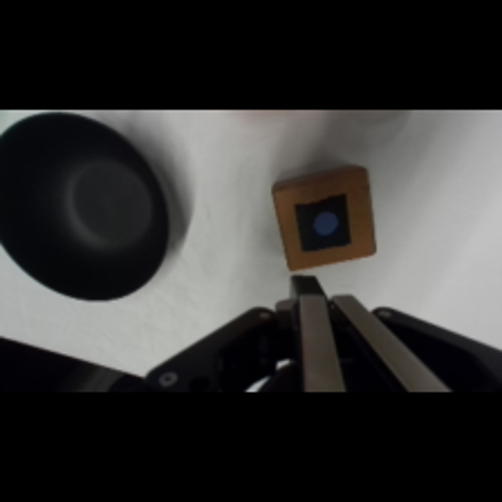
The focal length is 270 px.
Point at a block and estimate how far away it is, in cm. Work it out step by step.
Pixel: (326, 218)
Edges: (282, 227), (371, 208)
Apparent size = √((371 - 282)² + (227 - 208)²) = 91 px
Real size ≈ 8.0 cm
Depth = focal length · real size / apparent size = 270 · 8.0 / 91 = 23.7 cm
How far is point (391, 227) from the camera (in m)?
0.29
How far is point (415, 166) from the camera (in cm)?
26.7
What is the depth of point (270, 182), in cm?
28.1
